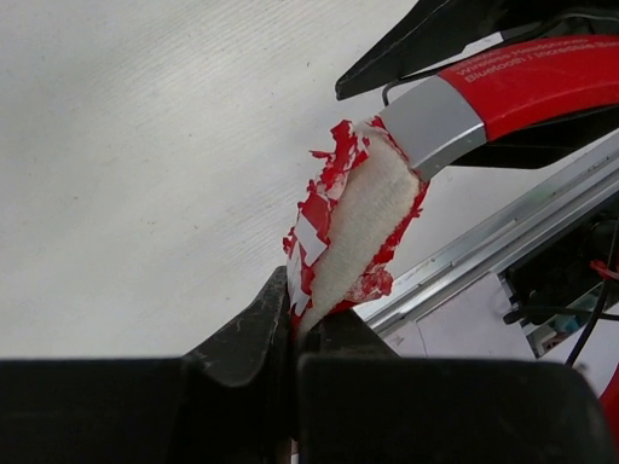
**How far is the frayed headband padding at <354, 224> from me, looking through this camera? Answer in a sentence.**
The distance between the lens and the frayed headband padding at <354, 224> is 88 millimeters.

**What is the depth separation between the surface at <319, 276> and the surface at <359, 41>, the farther of the two? Answer in a sentence.**
The offset in depth of the surface at <359, 41> relative to the surface at <319, 276> is 281 millimeters.

**Which is nearer in depth, the surface at <599, 202> or the surface at <62, 13>? Answer in a sentence.**
Between the surface at <599, 202> and the surface at <62, 13>, the one that comes first in depth is the surface at <62, 13>.

**Please tell me the depth of the surface at <323, 183> as seen from the camera. Answer in a sentence.**
The photo places the surface at <323, 183> at a depth of 90 millimeters.

